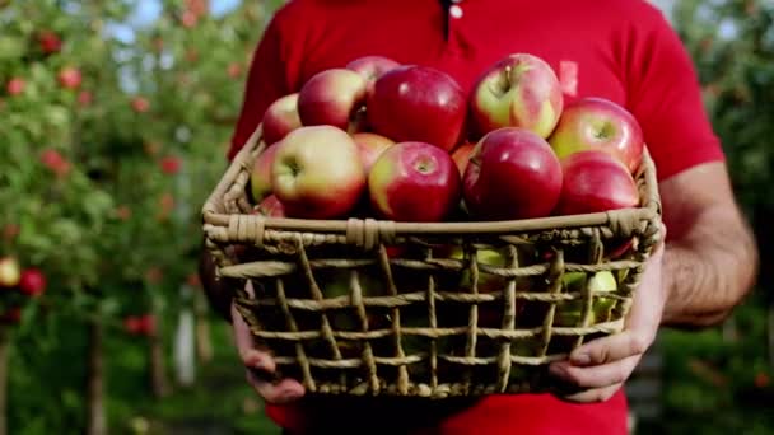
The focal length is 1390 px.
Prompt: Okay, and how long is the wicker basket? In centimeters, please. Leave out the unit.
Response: 31.4

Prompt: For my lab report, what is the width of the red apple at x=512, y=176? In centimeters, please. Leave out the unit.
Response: 7.7

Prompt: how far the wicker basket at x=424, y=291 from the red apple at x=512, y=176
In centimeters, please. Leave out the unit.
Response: 11.0

